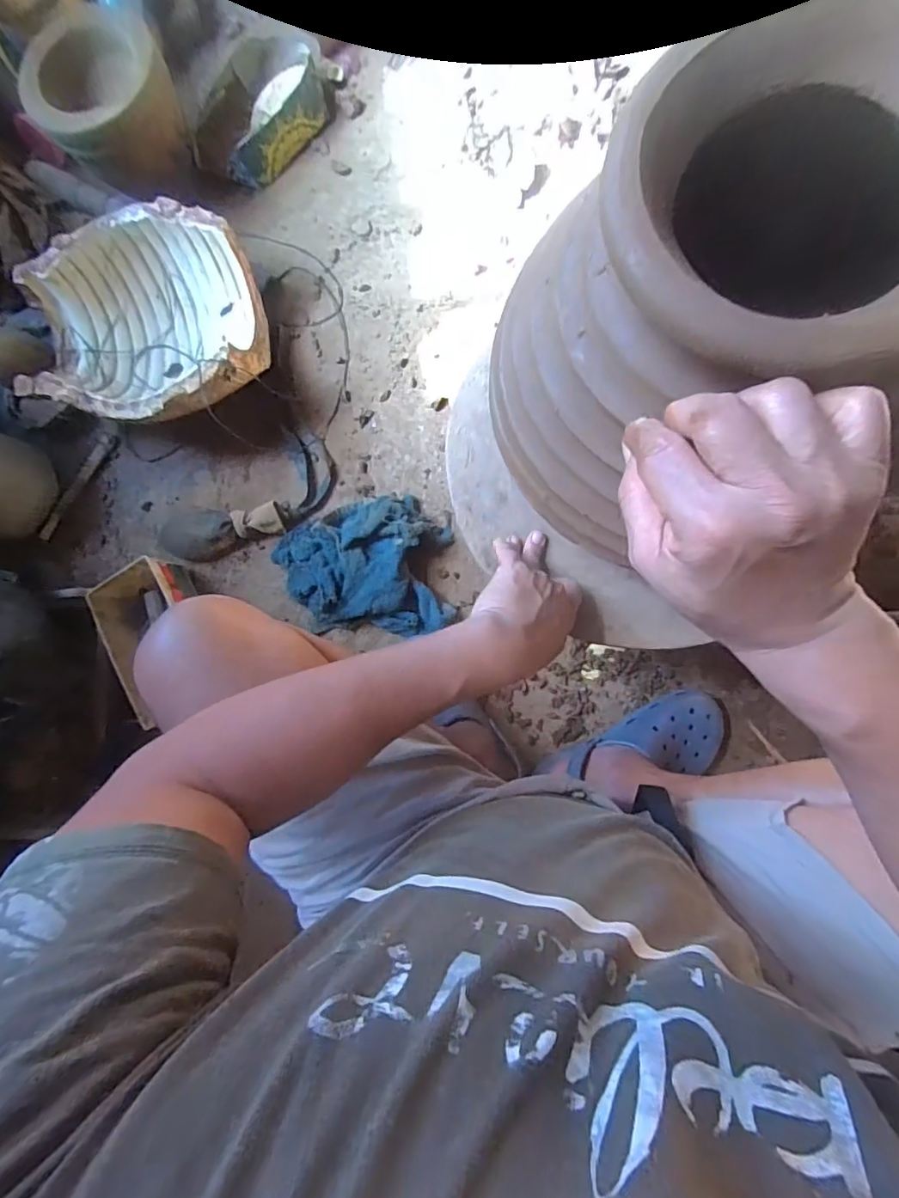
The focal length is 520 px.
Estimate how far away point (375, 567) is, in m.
0.776
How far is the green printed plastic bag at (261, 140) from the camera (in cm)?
91.8
